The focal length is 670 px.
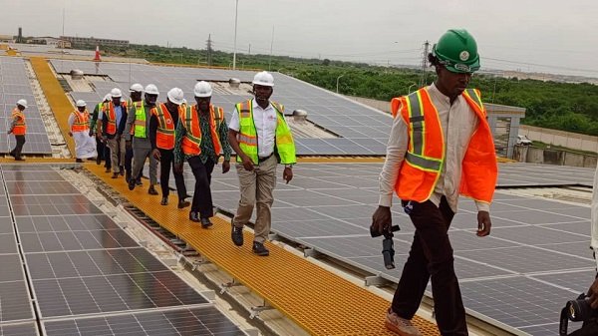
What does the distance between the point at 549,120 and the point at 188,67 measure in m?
36.7

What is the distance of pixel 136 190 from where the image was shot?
449 inches

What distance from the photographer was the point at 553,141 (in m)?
45.7

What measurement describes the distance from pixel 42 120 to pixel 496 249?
15.0 m

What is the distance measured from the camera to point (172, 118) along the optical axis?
33.6 feet

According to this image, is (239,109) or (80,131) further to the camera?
(80,131)

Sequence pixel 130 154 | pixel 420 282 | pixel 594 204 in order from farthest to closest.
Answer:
pixel 130 154
pixel 420 282
pixel 594 204

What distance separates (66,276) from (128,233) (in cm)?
203

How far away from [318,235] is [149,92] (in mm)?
4921

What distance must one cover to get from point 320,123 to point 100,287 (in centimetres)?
1598

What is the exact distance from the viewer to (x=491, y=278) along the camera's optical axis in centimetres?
617

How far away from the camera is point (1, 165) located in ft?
46.2

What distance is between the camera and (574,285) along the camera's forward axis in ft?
19.7

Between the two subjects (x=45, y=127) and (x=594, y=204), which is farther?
(x=45, y=127)

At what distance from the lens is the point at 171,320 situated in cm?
520

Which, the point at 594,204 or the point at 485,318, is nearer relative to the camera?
the point at 594,204

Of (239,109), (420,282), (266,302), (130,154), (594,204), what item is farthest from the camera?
(130,154)

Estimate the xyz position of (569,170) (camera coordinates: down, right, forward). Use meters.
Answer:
(0.09, 7.78, 19.23)

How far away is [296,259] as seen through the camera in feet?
22.8

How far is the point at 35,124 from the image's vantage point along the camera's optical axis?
59.8 ft

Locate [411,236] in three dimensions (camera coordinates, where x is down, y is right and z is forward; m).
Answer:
(0.84, 1.37, 8.15)

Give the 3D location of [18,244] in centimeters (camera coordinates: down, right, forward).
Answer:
(84, -307, 731)

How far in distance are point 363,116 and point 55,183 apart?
1352 cm
